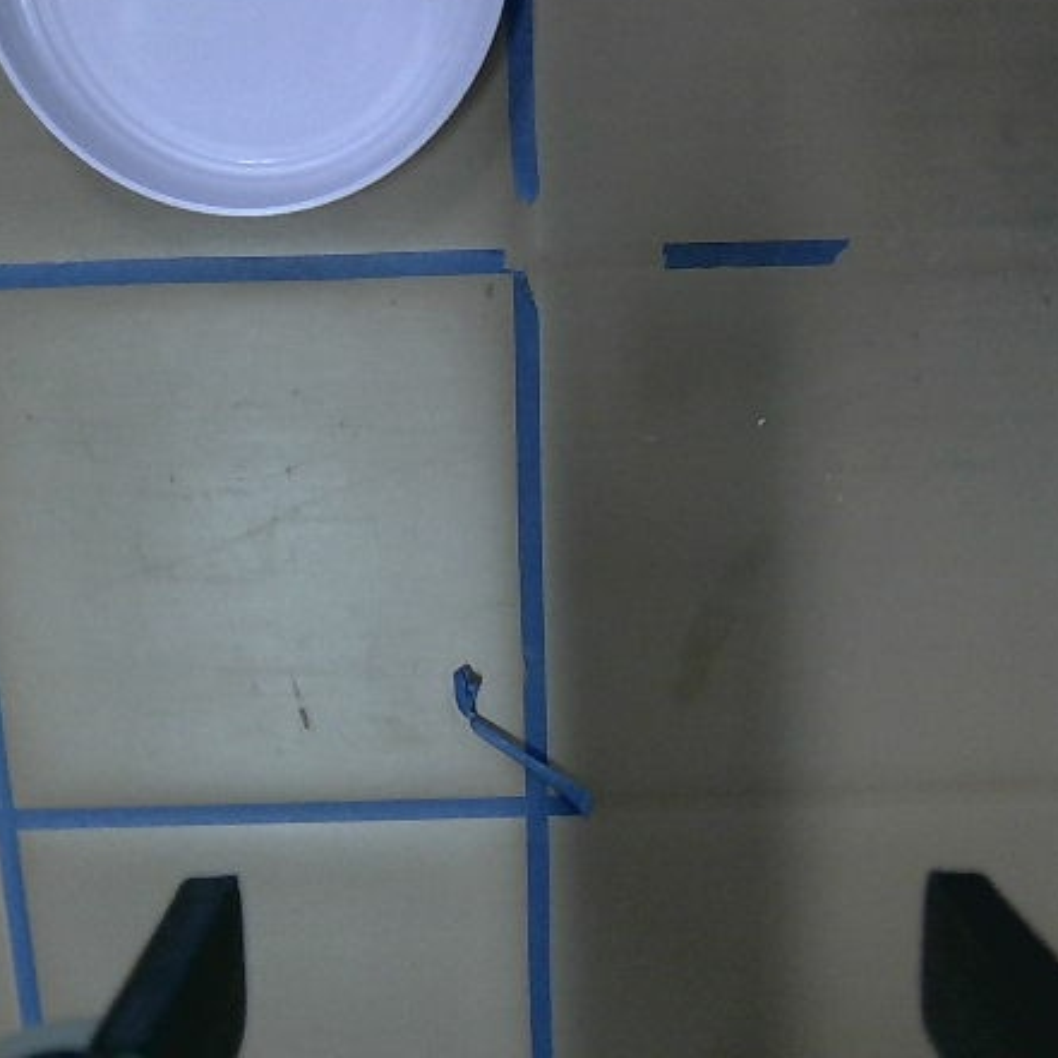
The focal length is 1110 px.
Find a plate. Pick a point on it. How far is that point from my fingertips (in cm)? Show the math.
Where the fingertips would meet: pixel (588, 885), depth ≈ 16.0 cm
Plate: pixel (243, 61), depth ≈ 42.7 cm
Forward = object depth - fingertip depth = 42.7 - 16.0 = 26.7 cm
Right of the fingertips ≈ -11.3 cm
Down from the fingertips ≈ -22.0 cm
Total distance = √(forward² + right² + down²) = √(26.7² + (-11.3)² + (-22.0)²) = 36.4 cm
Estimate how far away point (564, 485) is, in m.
0.469
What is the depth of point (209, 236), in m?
0.448
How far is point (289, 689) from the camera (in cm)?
48.9
